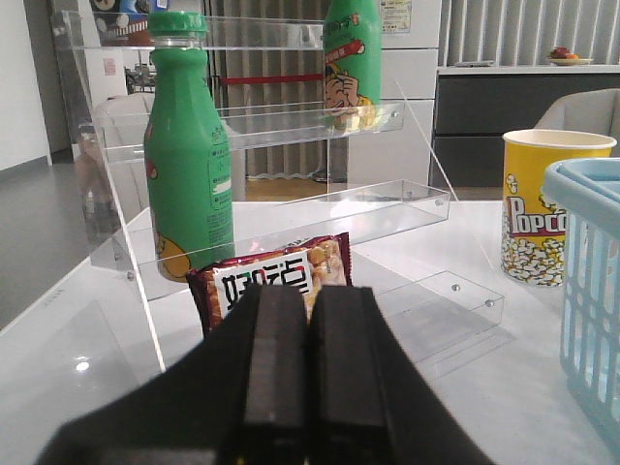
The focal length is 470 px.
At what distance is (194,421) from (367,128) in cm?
48.9

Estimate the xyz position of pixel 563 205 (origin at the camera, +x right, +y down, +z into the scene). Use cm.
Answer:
(17.9, -0.4, 34.0)

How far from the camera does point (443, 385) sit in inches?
16.38

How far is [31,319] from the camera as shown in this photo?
1.745 ft

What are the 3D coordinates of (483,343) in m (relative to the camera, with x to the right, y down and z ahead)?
(0.172, 0.132, 0.475)

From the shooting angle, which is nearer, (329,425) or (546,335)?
(329,425)

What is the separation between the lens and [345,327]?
0.313 feet

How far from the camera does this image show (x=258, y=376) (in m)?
0.081

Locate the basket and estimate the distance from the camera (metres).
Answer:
(590, 281), 0.351 metres

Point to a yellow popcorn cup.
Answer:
(544, 207)

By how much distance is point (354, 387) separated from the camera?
0.256 ft

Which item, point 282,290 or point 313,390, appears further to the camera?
point 282,290

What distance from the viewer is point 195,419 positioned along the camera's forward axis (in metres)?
0.066

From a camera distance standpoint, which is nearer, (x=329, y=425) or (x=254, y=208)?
(x=329, y=425)

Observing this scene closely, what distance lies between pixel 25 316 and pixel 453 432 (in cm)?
58.6

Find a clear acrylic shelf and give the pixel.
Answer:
(292, 120)

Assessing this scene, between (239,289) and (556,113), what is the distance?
5.159 feet

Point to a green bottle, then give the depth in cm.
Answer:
(189, 165), 35.9 cm

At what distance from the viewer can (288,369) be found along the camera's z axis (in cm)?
8.4

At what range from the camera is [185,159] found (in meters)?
0.357

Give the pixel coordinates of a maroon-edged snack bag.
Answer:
(279, 274)

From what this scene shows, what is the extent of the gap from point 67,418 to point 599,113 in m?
1.709
